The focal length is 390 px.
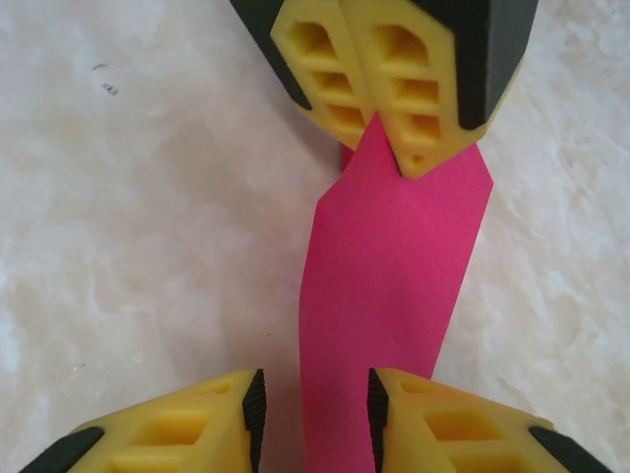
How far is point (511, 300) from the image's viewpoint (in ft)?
0.572

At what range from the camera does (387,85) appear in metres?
0.080

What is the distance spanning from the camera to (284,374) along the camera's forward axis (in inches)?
5.05

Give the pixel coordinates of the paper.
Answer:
[394,266]

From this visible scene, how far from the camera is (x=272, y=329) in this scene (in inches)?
5.18

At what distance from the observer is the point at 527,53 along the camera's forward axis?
0.795ft

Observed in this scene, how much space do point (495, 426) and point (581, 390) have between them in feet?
0.479

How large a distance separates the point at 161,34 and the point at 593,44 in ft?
0.973

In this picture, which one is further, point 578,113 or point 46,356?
point 578,113

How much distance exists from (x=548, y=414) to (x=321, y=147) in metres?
0.148

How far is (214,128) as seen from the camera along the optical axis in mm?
147

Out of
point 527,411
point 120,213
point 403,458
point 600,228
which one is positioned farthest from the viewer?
point 600,228

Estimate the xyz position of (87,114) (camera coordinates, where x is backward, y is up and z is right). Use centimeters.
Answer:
(-13.1, 4.3, -7.8)

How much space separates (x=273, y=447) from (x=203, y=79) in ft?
0.446

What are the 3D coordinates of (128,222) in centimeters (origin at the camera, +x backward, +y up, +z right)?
(-12.5, 0.6, -6.1)

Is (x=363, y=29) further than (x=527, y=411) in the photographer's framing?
No

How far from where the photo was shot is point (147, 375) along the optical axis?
11.4 cm

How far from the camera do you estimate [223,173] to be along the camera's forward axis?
5.62 inches
